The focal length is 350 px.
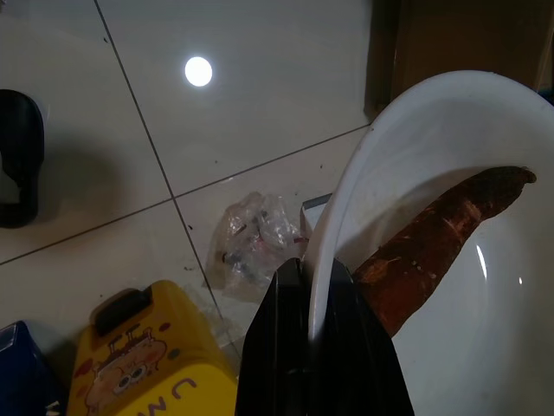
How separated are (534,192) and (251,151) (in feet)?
1.783

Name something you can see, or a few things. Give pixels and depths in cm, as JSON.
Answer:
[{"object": "white bowl", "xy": [450, 174], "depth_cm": 14.8}, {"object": "brown root", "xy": [434, 234], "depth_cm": 12.5}, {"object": "yellow box", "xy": [148, 364], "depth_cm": 43.6}]

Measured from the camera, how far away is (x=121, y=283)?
62.4 cm

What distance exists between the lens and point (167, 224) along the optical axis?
2.092 ft

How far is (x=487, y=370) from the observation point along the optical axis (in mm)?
156

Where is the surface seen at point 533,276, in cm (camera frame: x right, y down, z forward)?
(12.0, 3.5, 16.4)

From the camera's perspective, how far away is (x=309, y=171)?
73.1 cm

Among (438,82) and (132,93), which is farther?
(132,93)

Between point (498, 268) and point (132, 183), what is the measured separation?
22.17 inches

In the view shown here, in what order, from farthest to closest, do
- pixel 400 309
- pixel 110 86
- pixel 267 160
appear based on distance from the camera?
pixel 267 160, pixel 110 86, pixel 400 309

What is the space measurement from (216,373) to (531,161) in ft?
1.261

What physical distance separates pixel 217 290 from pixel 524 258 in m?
0.607

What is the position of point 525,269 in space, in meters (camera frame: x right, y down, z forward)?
(0.117, 0.032, 0.165)

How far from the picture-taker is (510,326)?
0.162 metres

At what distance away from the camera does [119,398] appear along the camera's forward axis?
1.319 feet

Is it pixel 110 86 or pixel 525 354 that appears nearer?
pixel 525 354

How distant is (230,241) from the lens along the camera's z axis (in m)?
0.672

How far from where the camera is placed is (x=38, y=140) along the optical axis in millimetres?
522
